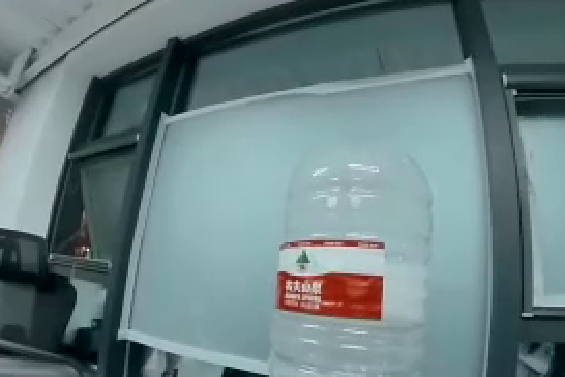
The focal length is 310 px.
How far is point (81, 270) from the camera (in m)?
1.651
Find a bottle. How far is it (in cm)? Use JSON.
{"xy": [350, 288], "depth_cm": 37.4}
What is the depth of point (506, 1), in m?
1.043
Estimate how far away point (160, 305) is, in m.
1.420
